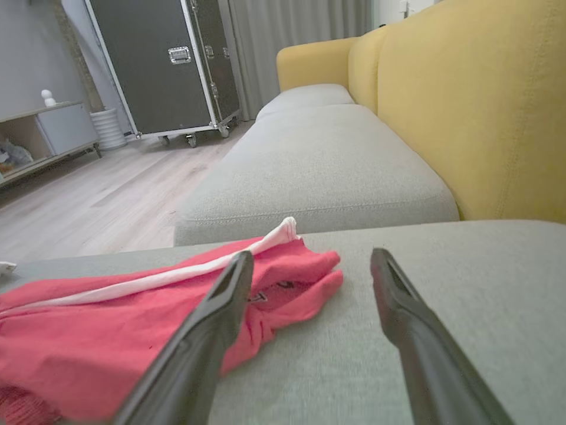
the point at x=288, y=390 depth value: 183 millimetres
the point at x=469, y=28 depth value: 509 millimetres
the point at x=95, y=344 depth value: 196 millimetres
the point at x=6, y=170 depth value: 2064 millimetres
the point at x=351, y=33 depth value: 2981 millimetres
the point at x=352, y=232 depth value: 365 millimetres
